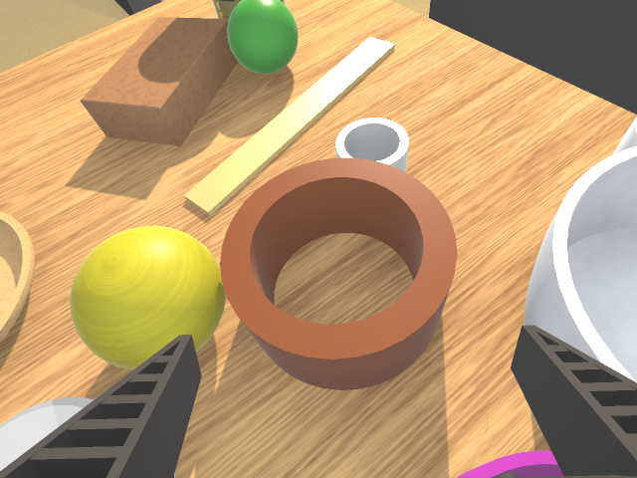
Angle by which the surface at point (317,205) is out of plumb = 0 deg
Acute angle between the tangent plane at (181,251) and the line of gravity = 41 deg
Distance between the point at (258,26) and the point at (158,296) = 224mm
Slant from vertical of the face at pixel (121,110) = 1 deg
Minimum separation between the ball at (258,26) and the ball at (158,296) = 172mm
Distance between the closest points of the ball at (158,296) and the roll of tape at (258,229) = 4mm
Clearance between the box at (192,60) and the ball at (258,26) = 6mm
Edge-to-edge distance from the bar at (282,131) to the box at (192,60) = 44mm
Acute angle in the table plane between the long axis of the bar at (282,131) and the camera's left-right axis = 50 deg
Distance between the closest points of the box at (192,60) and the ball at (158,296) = 112mm
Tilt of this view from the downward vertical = 35 deg
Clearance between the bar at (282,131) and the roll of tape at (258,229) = 51mm
